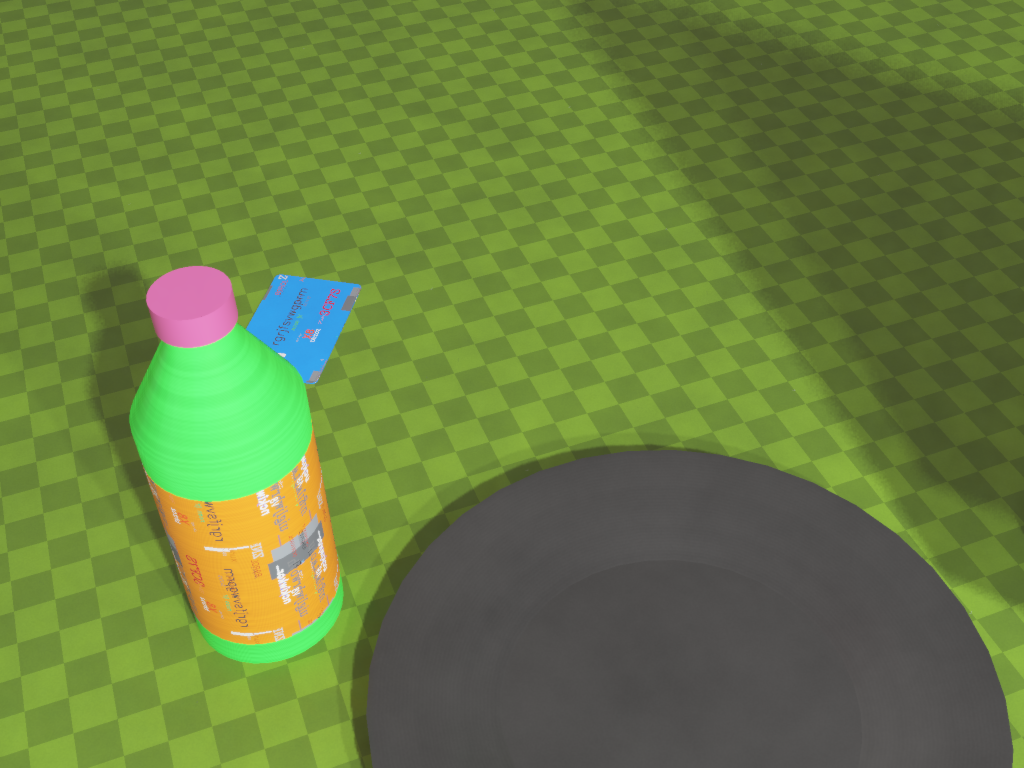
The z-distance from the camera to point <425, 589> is 54.0 cm.
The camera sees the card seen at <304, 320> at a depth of 69.7 cm.
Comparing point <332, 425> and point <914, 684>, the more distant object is point <332, 425>.
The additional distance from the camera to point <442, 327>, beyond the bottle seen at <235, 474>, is 24.4 cm.
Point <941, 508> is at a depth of 59.1 cm.
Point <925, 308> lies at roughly 69.8 cm from the camera.
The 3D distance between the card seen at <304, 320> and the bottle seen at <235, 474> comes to 25.9 cm.
